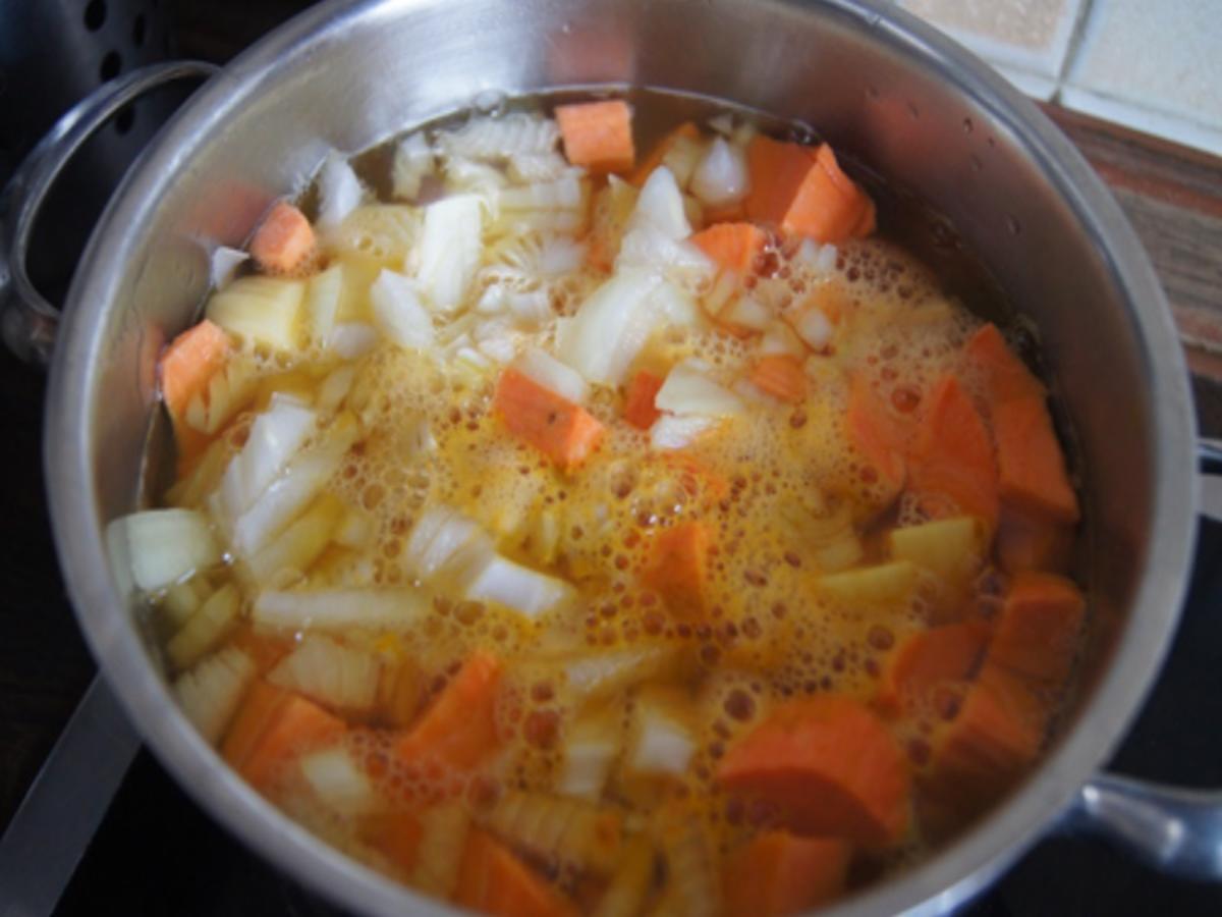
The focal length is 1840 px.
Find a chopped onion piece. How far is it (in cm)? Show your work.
Pixel: (342, 610)
Edge pixels: (251, 612), (432, 607)
Apparent size = sqrt((432 - 251)^2 + (612 - 607)^2) = 181 px
Real size: about 3.3 cm
Distance = focal length * real size / apparent size = 1840 * 3.3 / 181 = 33.5 cm
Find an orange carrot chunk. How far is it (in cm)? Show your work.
Pixel: (1021, 430)
Edge pixels: (985, 325), (1056, 521)
Apparent size = sqrt((1056 - 985)^2 + (521 - 325)^2) = 208 px
Real size: about 4.0 cm
Distance = focal length * real size / apparent size = 1840 * 4.0 / 208 = 35.4 cm
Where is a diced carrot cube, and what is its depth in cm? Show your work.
Pixel: (546, 420)
Edge pixels: (497, 384), (592, 451)
Apparent size = sqrt((592 - 497)^2 + (451 - 384)^2) = 116 px
Real size: about 2.2 cm
Distance = focal length * real size / apparent size = 1840 * 2.2 / 116 = 34.9 cm
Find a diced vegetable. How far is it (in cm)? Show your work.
Pixel: (825, 770)
Edge pixels: (737, 741), (905, 800)
Apparent size = sqrt((905 - 737)^2 + (800 - 741)^2) = 178 px
Real size: about 3.0 cm
Distance = focal length * real size / apparent size = 1840 * 3.0 / 178 = 31.0 cm
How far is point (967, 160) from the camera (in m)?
0.364
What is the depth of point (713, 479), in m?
0.350
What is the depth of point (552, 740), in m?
0.320
